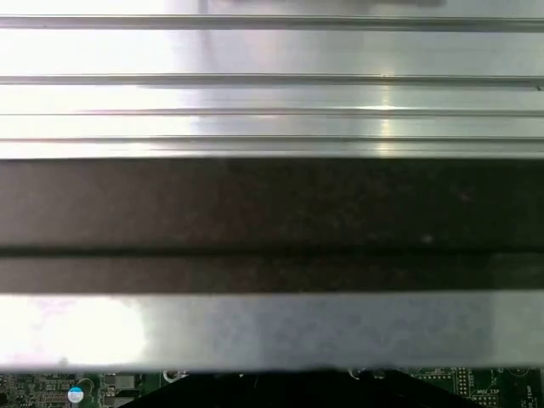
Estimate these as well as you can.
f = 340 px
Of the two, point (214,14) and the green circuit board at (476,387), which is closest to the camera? the green circuit board at (476,387)
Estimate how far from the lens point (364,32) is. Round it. around 0.21 m
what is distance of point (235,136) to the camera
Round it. around 0.20 m
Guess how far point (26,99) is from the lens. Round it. around 0.20 m
